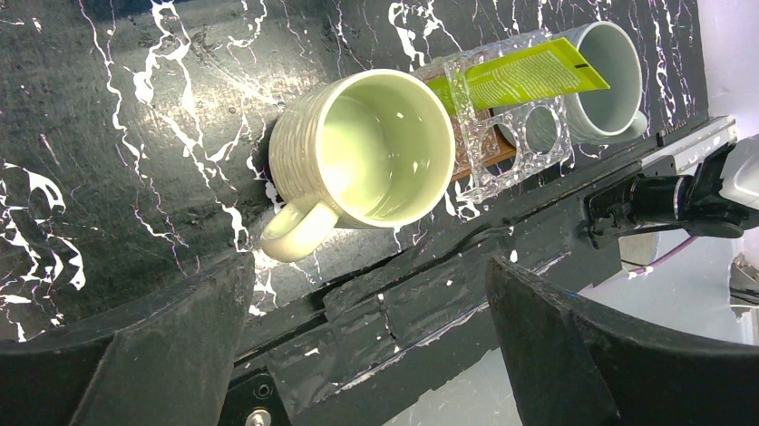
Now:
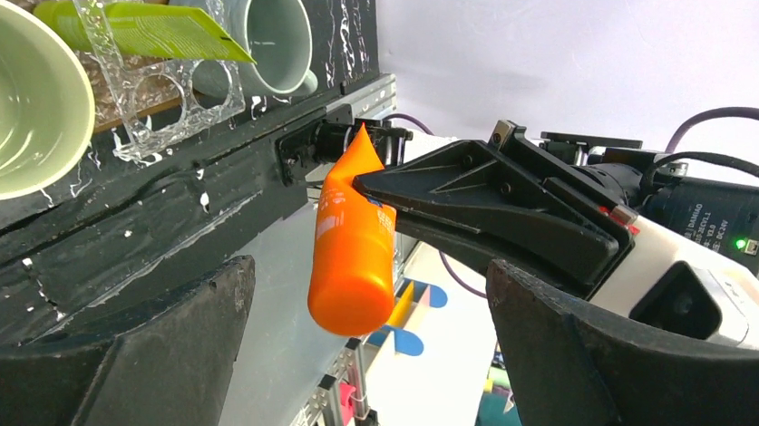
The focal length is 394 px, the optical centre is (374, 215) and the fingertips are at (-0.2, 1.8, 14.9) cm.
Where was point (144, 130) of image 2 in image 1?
[487, 175]
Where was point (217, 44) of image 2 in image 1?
[568, 76]
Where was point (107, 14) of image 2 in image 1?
[466, 76]
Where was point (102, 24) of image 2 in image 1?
[463, 84]
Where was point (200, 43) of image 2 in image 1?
[549, 80]
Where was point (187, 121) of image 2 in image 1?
[519, 166]
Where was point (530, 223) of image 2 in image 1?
out of view
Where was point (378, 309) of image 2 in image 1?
out of view
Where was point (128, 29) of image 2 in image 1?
[483, 83]
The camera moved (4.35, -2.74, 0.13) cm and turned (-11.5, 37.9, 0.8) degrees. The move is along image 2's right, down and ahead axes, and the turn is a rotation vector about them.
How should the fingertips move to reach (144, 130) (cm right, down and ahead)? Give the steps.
Same point in image 1: (487, 175)
Lens distortion: small
With the camera's turn undone = (487, 175) rotated by (11.5, -37.9, -0.8) degrees = (212, 86)
Disparity in x = 212 − 144 = 68 px
Pixels from centre = 212 − 374 = -162 px
Depth = (focal length × move right − pixels from centre × move ahead) ÷ disparity = (394 × 4.35 − (-162) × 0.13) ÷ 68 = (1713.9 − (-21.06)) ÷ 68 = 1734.96 ÷ 68 = 25.5 cm
Right of the camera ≈ -15.1 cm
Down from the camera ≈ -5.5 cm
From the fingertips = (right, down, depth) − fingertips = (-15.1, -5.5, 25.5) − (-0.2, 1.8, 14.9) = (-14.9, -7.3, 10.6) cm
Between the fingers? no
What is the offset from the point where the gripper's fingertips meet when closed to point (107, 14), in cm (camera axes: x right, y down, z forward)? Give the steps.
Same point in image 1: (466, 76)
Lens distortion: too large to triangulate
Depth ≈ 21.1 cm
Right of the camera ≈ -14.6 cm
Down from the camera ≈ -11.0 cm
From the fingertips = (right, down, depth) − fingertips = (-14.6, -11.0, 21.1) − (-0.2, 1.8, 14.9) = (-14.4, -12.8, 6.2) cm
Between the fingers? no
